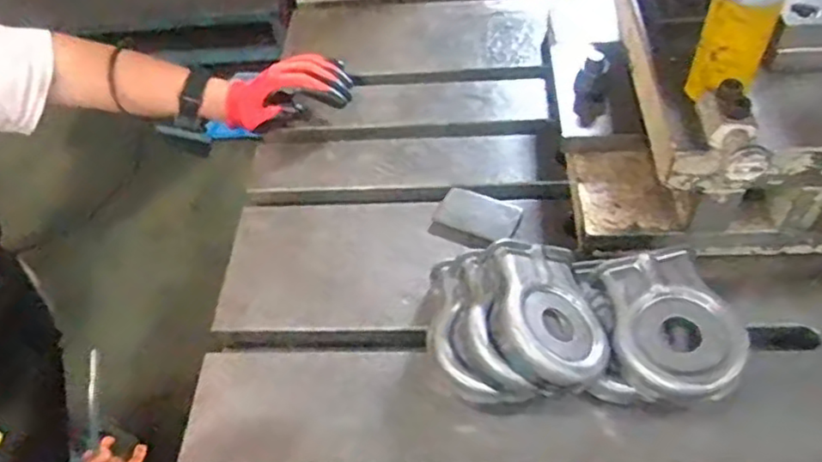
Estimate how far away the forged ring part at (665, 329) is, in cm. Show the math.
Endpoints: (611, 331), (748, 332)
Actual size ≈ 11.0 cm
Size in pixels = sqrt((748 - 611)^2 + (332 - 331)^2) = 137 px
Focal length ≈ 660 px
Distance = focal length * actual size / size in pixels = 660 * 11.0 / 137 = 53.0 cm
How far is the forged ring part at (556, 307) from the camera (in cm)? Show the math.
Endpoints: (505, 240), (573, 389)
Actual size ≈ 13.6 cm
Size in pixels = sqrt((573 - 505)^2 + (389 - 240)^2) = 164 px
Distance = focal length * actual size / size in pixels = 660 * 13.6 / 164 = 54.7 cm
